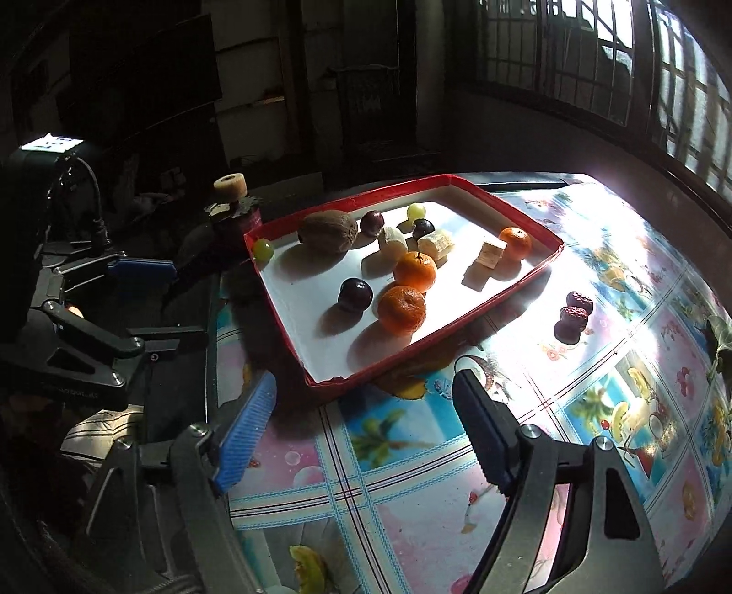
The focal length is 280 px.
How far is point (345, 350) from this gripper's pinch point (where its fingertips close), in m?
0.08

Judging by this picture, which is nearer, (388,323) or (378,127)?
(388,323)

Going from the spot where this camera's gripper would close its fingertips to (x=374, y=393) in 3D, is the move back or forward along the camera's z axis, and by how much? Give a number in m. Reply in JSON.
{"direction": "forward", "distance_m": 0.056}

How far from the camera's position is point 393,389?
0.19 meters

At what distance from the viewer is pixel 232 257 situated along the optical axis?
29.9cm

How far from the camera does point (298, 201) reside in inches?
14.73

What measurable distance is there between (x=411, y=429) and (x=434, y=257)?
163mm

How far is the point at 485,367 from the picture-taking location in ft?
0.63

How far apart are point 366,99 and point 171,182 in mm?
1446

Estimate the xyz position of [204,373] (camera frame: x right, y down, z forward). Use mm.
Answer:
(-122, 56, 189)

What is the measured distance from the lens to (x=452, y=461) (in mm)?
148

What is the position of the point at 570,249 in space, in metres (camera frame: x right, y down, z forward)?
(0.274, -0.069, 0.293)

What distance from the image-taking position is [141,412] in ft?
0.53

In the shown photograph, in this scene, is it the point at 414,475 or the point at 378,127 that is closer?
the point at 414,475

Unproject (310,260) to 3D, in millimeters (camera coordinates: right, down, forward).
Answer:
(-53, -42, 284)

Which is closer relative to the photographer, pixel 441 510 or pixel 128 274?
pixel 441 510

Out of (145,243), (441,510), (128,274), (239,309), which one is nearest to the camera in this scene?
(441,510)

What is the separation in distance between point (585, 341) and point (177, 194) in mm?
2162

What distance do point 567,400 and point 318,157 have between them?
1.94 metres

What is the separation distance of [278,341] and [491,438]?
17.9cm

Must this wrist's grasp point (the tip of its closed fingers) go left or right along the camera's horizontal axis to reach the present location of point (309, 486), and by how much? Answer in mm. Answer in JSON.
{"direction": "left", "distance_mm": 33}

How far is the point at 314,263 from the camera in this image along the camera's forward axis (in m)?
0.28

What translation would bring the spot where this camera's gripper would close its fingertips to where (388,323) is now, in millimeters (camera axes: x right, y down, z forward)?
(17, -21, 72)

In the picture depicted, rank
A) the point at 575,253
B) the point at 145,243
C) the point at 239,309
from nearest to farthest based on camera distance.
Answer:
the point at 239,309 < the point at 575,253 < the point at 145,243

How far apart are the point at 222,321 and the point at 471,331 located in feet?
0.71

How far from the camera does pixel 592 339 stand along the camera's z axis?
19.8 cm

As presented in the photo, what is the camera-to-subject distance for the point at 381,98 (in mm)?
1432
